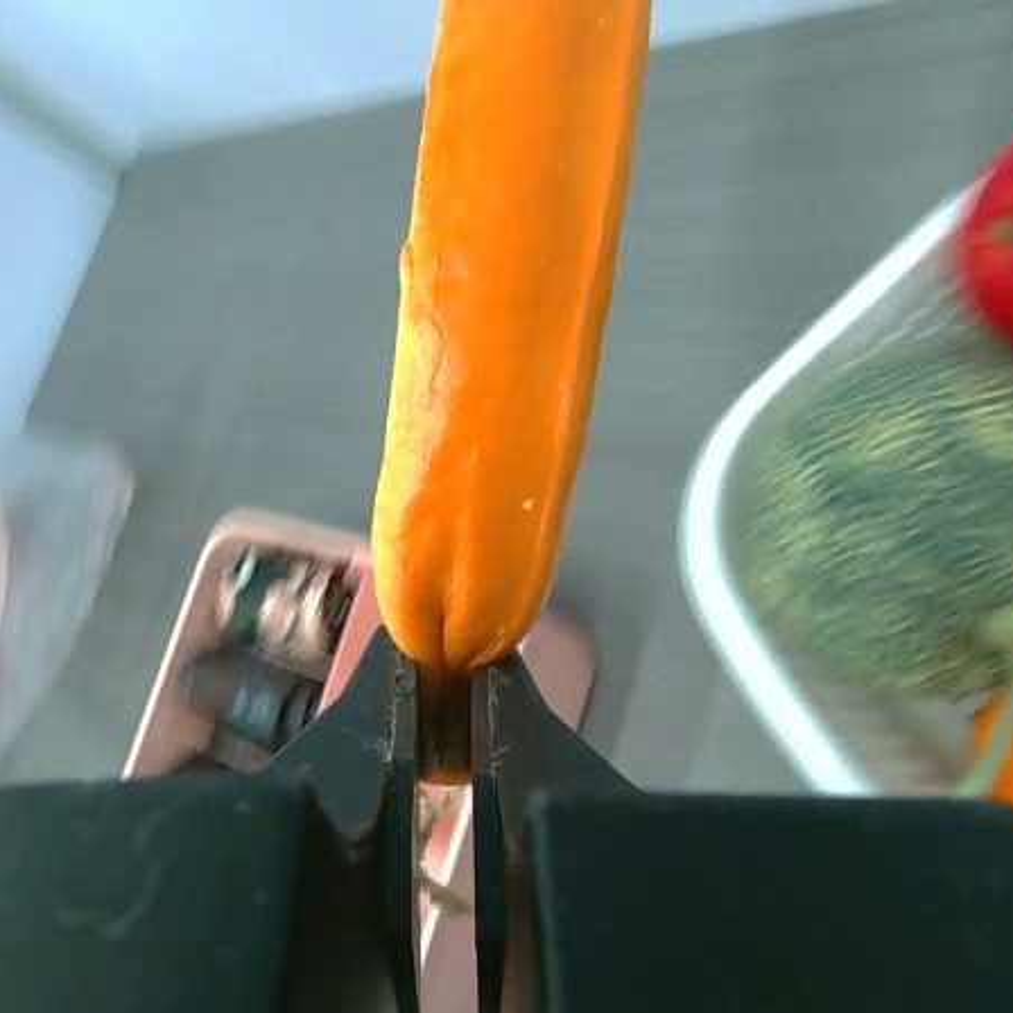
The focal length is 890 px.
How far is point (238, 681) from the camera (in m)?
0.46
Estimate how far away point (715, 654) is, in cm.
40.4
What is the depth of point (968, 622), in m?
0.27
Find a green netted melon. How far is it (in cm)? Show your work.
Location: (944, 491)
Endpoints: (920, 694), (959, 341)
Apparent size = sqrt((959 - 920)^2 + (694 - 341)^2) = 355 px
Real size ≈ 11.3 cm
Depth = focal length * real size / apparent size = 890 * 11.3 / 355 = 28.3 cm
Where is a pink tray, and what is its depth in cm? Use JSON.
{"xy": [175, 733], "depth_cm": 51.0}
